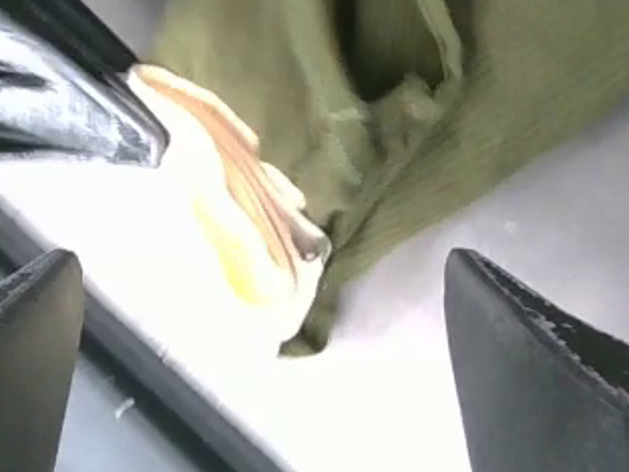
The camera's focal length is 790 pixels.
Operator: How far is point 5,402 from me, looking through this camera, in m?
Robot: 0.103 m from the camera.
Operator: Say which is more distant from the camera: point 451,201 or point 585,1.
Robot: My answer is point 451,201.
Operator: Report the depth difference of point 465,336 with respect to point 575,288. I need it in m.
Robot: Roughly -0.035 m.
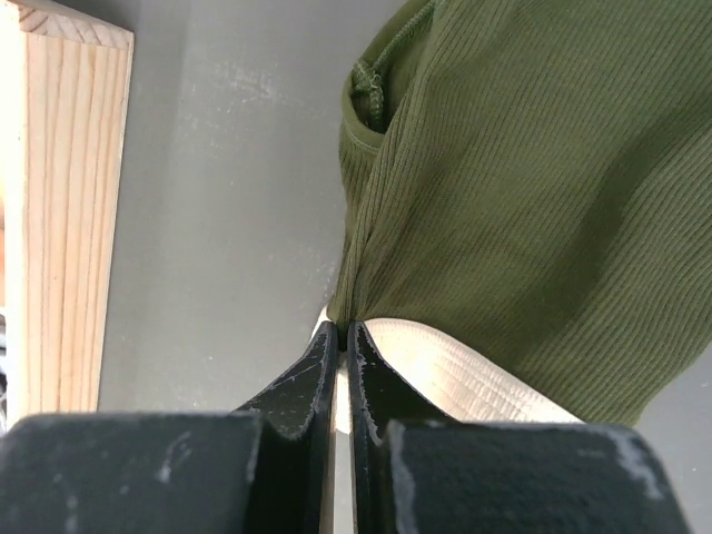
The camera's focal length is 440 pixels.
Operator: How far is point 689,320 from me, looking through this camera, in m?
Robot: 0.136 m from the camera.
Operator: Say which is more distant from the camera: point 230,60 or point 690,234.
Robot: My answer is point 230,60.
